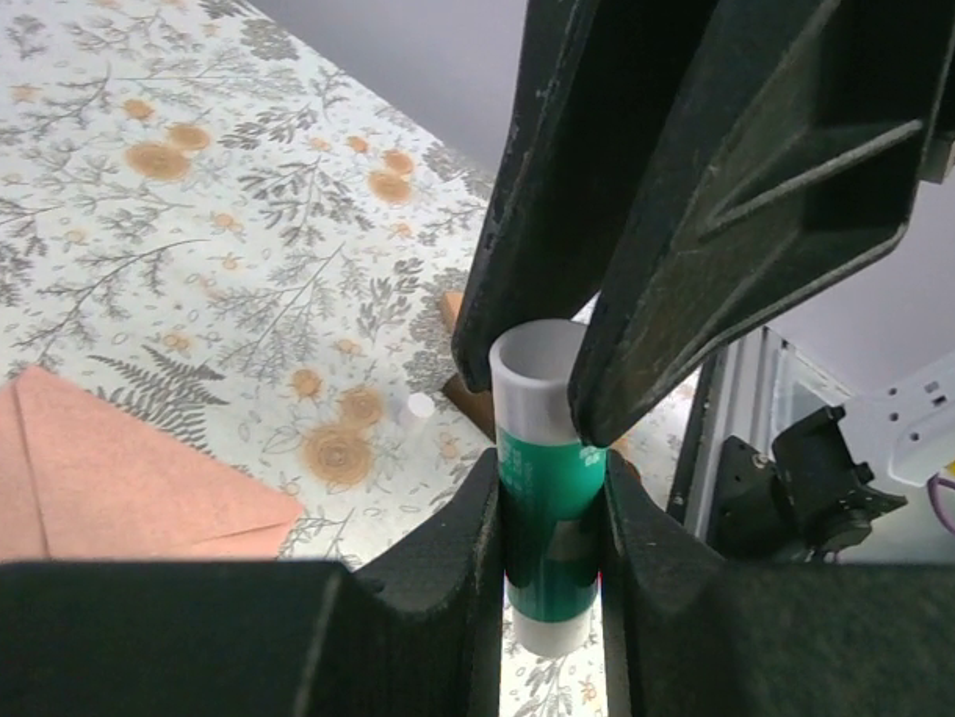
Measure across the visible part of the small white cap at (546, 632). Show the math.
Real size ≈ 1.5 cm
Edges: (515, 632), (588, 633)
Size in pixels = sqrt((588 - 515)^2 + (633 - 632)^2) = 73 px
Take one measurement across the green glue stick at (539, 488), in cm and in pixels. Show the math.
Real size ≈ 1.7 cm
Edges: (505, 491), (601, 484)
Size in pixels = sqrt((601 - 505)^2 + (491 - 484)^2) = 96 px
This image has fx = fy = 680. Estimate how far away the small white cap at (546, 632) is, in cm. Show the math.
Depth = focal length * real size / size in pixels = 680 * 1.5 / 73 = 14.0 cm
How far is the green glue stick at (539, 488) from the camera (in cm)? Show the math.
Depth = focal length * real size / size in pixels = 680 * 1.7 / 96 = 12.0 cm
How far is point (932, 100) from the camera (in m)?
0.11
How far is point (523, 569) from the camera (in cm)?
12.6
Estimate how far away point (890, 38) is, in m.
0.10
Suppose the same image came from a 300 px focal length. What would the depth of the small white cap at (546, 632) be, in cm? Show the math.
Depth = focal length * real size / size in pixels = 300 * 1.5 / 73 = 6.2 cm
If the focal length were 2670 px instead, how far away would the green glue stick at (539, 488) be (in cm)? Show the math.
Depth = focal length * real size / size in pixels = 2670 * 1.7 / 96 = 47.3 cm
